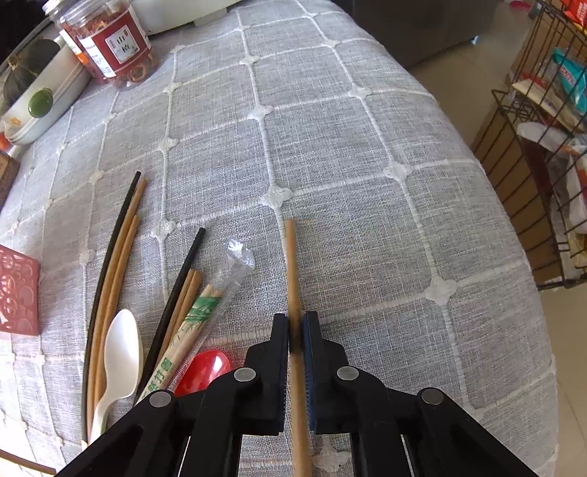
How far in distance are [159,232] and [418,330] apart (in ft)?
0.51

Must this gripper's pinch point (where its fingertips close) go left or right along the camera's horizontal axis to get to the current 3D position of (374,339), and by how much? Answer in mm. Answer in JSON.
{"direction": "right", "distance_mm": 37}

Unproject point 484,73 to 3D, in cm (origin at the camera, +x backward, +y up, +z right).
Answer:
(-59.8, 59.0, 64.8)

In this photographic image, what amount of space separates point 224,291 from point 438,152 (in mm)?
153

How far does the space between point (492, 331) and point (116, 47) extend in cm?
35.7

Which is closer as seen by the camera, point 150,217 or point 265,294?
point 265,294

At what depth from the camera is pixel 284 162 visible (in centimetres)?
15.5

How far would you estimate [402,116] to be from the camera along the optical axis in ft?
0.52

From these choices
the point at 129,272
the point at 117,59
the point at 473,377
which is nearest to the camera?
the point at 473,377

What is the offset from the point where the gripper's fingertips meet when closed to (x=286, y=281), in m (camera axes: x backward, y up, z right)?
(-0.005, 0.019, -0.005)

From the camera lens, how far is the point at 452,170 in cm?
14.1

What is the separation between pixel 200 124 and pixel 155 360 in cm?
16.1

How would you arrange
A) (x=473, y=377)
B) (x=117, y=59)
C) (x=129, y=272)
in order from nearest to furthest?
1. (x=473, y=377)
2. (x=129, y=272)
3. (x=117, y=59)

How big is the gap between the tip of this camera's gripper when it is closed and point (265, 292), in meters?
0.02

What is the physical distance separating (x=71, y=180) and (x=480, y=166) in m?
0.33

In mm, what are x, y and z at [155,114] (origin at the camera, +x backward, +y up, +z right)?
(-186, 112, -118)

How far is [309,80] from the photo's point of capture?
0.575 feet

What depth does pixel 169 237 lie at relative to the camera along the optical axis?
5.88 inches

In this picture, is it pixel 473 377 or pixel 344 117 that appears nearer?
pixel 473 377

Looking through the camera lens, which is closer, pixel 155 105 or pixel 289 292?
pixel 289 292

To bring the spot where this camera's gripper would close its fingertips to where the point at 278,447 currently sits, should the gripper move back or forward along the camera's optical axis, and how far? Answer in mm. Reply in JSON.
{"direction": "back", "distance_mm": 22}

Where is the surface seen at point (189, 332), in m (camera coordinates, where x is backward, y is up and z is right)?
(-0.122, -0.043, -0.052)

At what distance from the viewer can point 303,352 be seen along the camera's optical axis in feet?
0.38

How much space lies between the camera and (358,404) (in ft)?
0.21

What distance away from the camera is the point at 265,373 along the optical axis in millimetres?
82

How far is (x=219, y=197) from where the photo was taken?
154mm

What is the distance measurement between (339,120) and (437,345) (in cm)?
14.6
